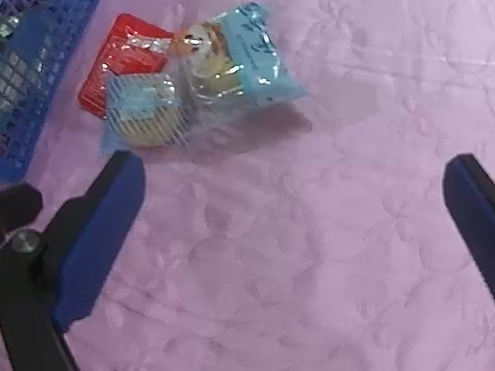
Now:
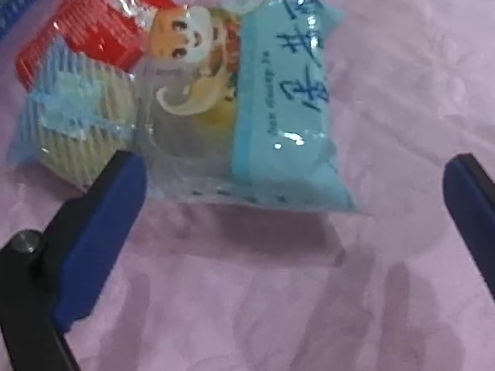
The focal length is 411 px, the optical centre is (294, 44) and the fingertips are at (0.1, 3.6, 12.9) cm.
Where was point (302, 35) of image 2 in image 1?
[253, 21]
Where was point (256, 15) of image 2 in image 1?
[226, 20]
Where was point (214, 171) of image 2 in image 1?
[235, 96]
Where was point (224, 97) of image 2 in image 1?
[225, 61]
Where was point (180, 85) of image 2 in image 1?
[201, 64]
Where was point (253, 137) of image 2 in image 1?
[247, 74]
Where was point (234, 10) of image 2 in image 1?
[214, 21]
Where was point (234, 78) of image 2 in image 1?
[227, 51]
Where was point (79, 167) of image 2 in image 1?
[157, 131]
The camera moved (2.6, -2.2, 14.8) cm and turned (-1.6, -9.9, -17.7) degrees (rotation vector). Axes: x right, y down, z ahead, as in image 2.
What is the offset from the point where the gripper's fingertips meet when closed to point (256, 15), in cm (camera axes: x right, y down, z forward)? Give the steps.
Same point in image 1: (226, 20)
Lens distortion: small
Corrected for the turn = (226, 20) rotated by (1.6, 9.9, 17.7) degrees = (309, 0)
Shift in x = 309 - 256 = 53 px
Pixels from centre = 309 - 294 = 15 px
Depth = (focal length * move right - pixels from centre * move ahead) / shift = (411 * 2.6 - 15 * 14.8) / 53 = (1068.6 - 222) / 53 = 846.6 / 53 = 16.0 cm
Right of the camera = (x - centre x) * depth / focal length = (256 - 294) * 16.0 / 411 = -1.5 cm
Down from the camera = (y - centre y) * depth / focal length = (15 - 44) * 16.0 / 411 = -1.1 cm
From the fingertips = (right, down, depth) - fingertips = (-1.5, -1.1, 16.0) - (0.1, 3.6, 12.9) = (-1.6, -4.7, 3.1) cm
Between the fingers? no
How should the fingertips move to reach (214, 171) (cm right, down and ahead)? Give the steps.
Same point in image 1: (235, 96)
Lens distortion: too large to triangulate
Estimated depth ≈ 13.1 cm
Right of the camera ≈ -2.7 cm
Down from the camera ≈ 4.3 cm
From the fingertips = (right, down, depth) - fingertips = (-2.7, 4.3, 13.1) - (0.1, 3.6, 12.9) = (-2.8, 0.7, 0.2) cm
Between the fingers? maybe
